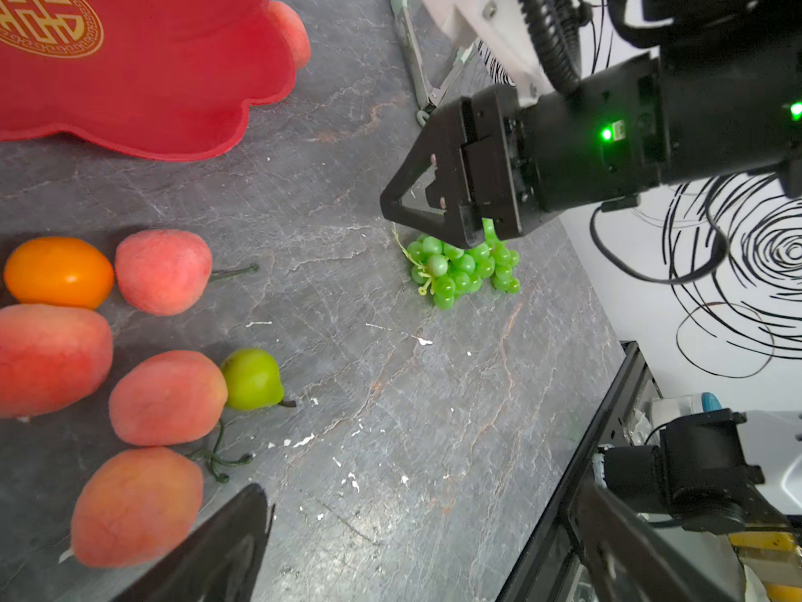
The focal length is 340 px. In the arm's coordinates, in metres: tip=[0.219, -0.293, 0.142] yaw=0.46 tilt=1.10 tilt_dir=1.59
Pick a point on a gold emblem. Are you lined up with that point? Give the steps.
Gold emblem: at (52, 28)
Where the gripper would land if lowered vertically: (270, 491)
Offset right in the image ~ -0.164 m
Offset up in the image ~ 0.219 m
Image right, in the arm's axes = (cos(yaw), sin(yaw)) = (cos(0.46), sin(0.46)) = (0.896, 0.444)
Image up, in the arm's axes = (-sin(yaw), cos(yaw)) = (-0.444, 0.896)
Move = offset right * image right + offset up * image up = -0.164 * (0.896, 0.444) + 0.219 * (-0.444, 0.896) = (-0.244, 0.123) m
Goal = tip + move = (0.219, -0.293) + (-0.244, 0.123) = (-0.025, -0.170) m
Distance to move = sqrt((-0.244)**2 + 0.123**2) = 0.273 m
Lined up (within 0.02 m)? 0.273 >= 0.02, so no
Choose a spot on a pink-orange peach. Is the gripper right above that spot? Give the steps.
Pink-orange peach: at (35, 352)
Where the gripper would land if lowered vertically: (270, 491)
Offset right in the image ~ -0.103 m
Offset up in the image ~ 0.043 m
Image right, in the arm's axes = (cos(yaw), sin(yaw)) = (cos(0.46), sin(0.46)) = (0.896, 0.444)
Image up, in the arm's axes = (-sin(yaw), cos(yaw)) = (-0.444, 0.896)
Move = offset right * image right + offset up * image up = -0.103 * (0.896, 0.444) + 0.043 * (-0.444, 0.896) = (-0.111, -0.007) m
Goal = tip + move = (0.219, -0.293) + (-0.111, -0.007) = (0.108, -0.300) m
Distance to move = sqrt((-0.111)**2 + (-0.007)**2) = 0.111 m
Lined up (within 0.02 m)? 0.111 >= 0.02, so no
